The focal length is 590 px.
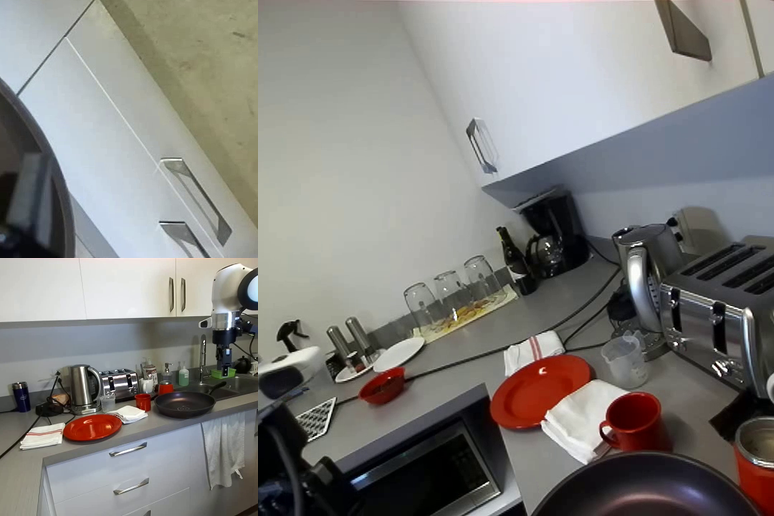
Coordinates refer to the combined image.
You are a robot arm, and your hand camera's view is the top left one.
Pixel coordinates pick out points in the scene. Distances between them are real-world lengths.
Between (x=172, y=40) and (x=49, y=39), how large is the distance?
0.622m

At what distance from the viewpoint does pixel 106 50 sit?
103.9 centimetres

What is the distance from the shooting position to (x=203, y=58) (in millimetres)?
1374

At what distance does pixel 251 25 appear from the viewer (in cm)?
133.7

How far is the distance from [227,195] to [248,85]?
10.23 inches

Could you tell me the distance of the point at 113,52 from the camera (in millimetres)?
1121

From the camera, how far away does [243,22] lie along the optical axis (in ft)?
4.386

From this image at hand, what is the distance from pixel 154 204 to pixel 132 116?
8.83 inches

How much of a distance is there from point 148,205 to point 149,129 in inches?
10.99

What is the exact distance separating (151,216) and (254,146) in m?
0.770

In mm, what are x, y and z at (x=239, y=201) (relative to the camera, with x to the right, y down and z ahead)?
(277, 182, 1496)

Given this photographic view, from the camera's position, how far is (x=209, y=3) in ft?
4.356

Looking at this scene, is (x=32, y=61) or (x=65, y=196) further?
(x=32, y=61)

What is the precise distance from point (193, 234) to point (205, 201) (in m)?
0.163

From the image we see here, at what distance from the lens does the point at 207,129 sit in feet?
4.713

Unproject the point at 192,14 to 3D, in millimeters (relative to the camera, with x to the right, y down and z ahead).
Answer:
(145, -262, 1341)

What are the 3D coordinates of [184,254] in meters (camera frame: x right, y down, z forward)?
(0.070, 0.160, 0.758)

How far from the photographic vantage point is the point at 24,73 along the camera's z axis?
0.639 m

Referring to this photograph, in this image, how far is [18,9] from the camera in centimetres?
74.7
